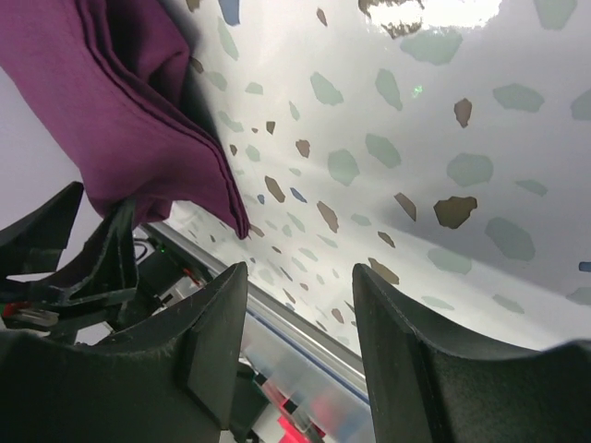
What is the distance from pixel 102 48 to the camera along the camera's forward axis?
15.8 centimetres

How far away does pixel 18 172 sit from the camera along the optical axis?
63.2 centimetres

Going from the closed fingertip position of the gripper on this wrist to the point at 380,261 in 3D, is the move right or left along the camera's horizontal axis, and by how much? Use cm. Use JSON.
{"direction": "right", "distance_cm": 4.1}

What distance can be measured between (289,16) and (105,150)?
0.154 metres

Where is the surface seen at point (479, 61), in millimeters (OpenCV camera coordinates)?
(44, -41, 90)

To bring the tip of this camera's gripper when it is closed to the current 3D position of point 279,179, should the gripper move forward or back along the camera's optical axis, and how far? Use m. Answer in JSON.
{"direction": "forward", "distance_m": 0.052}

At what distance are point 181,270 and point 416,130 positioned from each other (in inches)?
20.56

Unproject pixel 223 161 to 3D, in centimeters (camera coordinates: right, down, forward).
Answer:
(-5.0, -4.2, 23.1)

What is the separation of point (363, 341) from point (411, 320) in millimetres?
42

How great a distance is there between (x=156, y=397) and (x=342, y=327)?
0.246 m

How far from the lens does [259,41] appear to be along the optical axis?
0.139m

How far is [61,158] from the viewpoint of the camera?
0.673 metres

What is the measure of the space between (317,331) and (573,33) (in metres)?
0.313

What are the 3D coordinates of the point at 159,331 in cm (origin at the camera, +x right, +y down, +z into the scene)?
(-3.1, 2.2, 7.8)

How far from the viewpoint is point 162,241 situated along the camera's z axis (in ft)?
1.844

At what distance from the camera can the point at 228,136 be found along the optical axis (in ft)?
0.687

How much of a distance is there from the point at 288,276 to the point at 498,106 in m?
0.227

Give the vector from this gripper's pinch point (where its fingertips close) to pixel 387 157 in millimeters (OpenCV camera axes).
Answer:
(32, -44, -16)

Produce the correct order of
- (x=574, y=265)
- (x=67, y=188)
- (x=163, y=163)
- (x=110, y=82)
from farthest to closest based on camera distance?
1. (x=67, y=188)
2. (x=163, y=163)
3. (x=110, y=82)
4. (x=574, y=265)

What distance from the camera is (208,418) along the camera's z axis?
8.9 centimetres

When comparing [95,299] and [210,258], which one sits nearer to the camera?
[95,299]

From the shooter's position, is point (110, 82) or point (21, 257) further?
point (21, 257)

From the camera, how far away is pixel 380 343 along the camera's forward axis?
0.320 feet

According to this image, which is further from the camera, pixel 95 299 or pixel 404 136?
pixel 95 299

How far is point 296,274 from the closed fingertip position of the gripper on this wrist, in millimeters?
136

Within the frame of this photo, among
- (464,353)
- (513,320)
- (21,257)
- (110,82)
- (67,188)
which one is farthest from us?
(67,188)

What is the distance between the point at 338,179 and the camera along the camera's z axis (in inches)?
6.44
